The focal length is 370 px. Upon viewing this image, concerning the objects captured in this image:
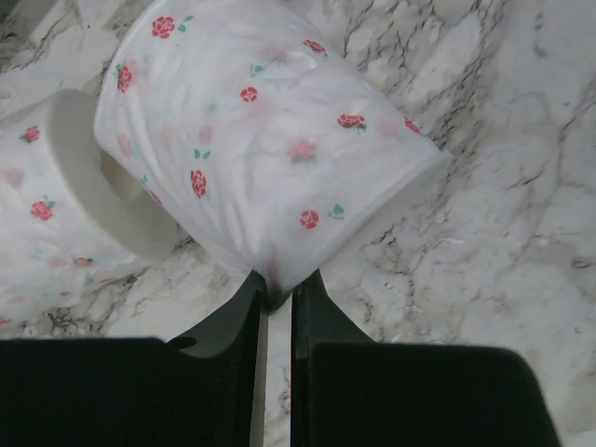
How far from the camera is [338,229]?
119 mm

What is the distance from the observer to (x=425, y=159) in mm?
122

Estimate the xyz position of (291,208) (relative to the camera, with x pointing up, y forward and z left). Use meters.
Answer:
(0.007, 0.120, 0.003)

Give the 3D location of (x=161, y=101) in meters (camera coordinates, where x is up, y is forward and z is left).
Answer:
(0.047, 0.134, 0.052)

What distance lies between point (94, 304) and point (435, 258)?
0.258m

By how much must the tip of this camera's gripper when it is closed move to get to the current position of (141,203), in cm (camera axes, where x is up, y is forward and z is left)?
(3.3, 6.9, 8.9)

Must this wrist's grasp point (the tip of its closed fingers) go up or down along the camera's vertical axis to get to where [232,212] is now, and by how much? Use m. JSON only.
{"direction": "up", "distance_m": 0.024}

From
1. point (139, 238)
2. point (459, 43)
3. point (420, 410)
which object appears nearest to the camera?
point (420, 410)

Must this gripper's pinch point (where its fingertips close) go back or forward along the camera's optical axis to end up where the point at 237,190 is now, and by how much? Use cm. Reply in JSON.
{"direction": "back", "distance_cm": 2.6}

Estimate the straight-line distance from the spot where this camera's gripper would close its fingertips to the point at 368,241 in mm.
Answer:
127

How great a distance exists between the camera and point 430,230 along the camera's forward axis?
26.0 cm

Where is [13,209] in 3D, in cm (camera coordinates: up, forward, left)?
(0.9, 17.1, 13.6)

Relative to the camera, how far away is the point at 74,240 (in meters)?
0.177

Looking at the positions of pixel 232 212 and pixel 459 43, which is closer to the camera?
pixel 232 212

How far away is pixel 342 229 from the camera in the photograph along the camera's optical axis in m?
0.119

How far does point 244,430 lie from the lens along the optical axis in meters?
0.077

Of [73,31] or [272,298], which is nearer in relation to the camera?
[272,298]

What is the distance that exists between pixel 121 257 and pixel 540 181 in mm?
274

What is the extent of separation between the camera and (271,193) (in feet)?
0.396

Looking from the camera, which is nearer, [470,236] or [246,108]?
[246,108]

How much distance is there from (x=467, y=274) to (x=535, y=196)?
0.072m

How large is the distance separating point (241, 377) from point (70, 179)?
0.479 feet

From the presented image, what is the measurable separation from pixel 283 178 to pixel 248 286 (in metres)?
0.037

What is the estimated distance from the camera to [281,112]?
4.91 inches

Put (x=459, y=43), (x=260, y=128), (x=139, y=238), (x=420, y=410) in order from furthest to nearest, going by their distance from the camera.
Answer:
(x=459, y=43) → (x=139, y=238) → (x=260, y=128) → (x=420, y=410)

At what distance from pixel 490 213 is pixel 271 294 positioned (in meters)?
0.198

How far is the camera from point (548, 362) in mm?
259
